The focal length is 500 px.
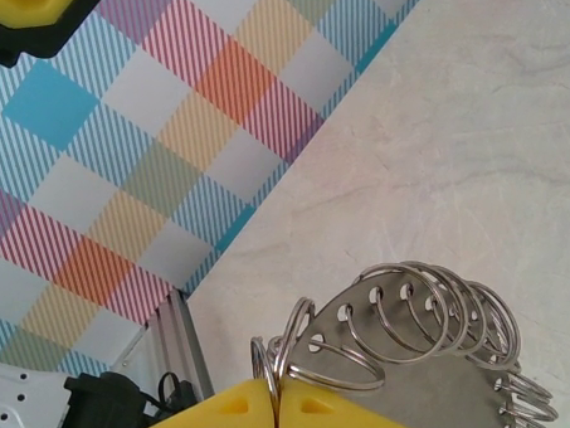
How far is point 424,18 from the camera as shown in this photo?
64.1 cm

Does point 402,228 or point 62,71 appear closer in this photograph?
point 402,228

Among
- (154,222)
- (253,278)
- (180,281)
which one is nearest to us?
(253,278)

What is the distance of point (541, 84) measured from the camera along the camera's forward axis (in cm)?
42.2

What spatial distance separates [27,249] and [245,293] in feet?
1.072

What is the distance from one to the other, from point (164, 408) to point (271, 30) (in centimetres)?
50.3

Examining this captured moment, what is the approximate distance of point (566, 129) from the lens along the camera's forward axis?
379mm

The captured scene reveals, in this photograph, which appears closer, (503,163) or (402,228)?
(503,163)

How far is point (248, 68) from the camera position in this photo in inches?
27.38

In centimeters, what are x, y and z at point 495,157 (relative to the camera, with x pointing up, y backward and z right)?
(4.6, -41.8, 17.5)

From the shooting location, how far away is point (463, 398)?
12.3 centimetres

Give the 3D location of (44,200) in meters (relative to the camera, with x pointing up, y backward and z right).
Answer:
(0.018, -0.663, -0.329)

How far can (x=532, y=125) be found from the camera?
1.335ft

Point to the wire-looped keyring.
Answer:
(415,356)

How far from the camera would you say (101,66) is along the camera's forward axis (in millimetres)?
630

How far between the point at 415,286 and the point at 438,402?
0.029 meters

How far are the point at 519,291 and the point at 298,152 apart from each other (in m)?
0.476

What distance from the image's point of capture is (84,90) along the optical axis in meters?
0.633
